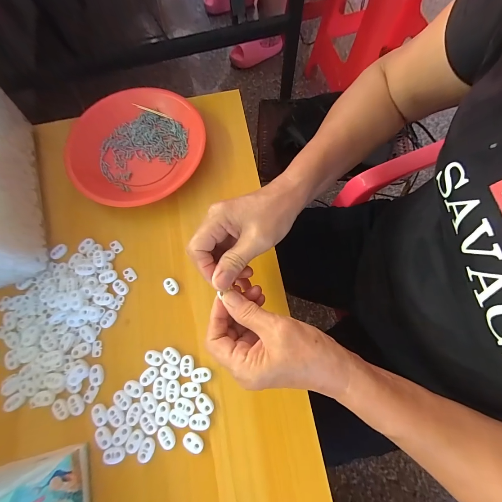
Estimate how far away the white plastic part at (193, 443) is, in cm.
27.2
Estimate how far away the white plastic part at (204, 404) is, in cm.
28.3
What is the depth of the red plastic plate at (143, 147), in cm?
37.3
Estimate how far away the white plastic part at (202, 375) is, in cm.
29.0
